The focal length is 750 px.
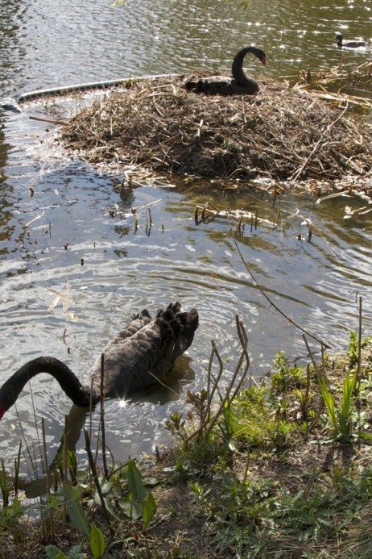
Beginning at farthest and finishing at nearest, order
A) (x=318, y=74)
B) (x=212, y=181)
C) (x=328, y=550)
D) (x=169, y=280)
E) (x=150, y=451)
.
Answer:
(x=318, y=74) > (x=212, y=181) > (x=169, y=280) > (x=150, y=451) > (x=328, y=550)

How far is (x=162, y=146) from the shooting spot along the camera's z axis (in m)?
9.84

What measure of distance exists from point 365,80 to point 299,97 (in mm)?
3033

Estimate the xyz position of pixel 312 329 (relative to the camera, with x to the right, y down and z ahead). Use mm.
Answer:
(1034, 412, 6180)

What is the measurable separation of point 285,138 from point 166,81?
9.05ft

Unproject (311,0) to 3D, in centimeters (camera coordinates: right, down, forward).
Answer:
(325, -723, 2012)

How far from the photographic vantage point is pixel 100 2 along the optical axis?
61.5 feet

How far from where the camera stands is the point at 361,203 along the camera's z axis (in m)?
9.00

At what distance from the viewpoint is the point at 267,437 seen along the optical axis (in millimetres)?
4223

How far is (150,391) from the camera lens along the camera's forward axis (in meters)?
5.70

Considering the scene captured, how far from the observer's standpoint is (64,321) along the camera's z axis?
6.29 m

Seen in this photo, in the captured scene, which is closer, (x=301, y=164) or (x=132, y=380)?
(x=132, y=380)

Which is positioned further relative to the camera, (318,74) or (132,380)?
(318,74)

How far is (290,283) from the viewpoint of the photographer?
7.05 m

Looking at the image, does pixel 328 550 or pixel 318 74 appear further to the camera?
pixel 318 74

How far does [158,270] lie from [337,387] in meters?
2.90

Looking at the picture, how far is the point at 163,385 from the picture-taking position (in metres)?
5.69

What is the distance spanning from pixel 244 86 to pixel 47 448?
7.65 metres

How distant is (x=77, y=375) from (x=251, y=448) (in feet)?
6.39

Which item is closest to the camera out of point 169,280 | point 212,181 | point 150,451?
point 150,451

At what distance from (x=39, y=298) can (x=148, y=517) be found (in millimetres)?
3498

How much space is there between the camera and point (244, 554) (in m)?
3.30

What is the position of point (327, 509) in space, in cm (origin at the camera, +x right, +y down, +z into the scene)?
(68, 110, 354)
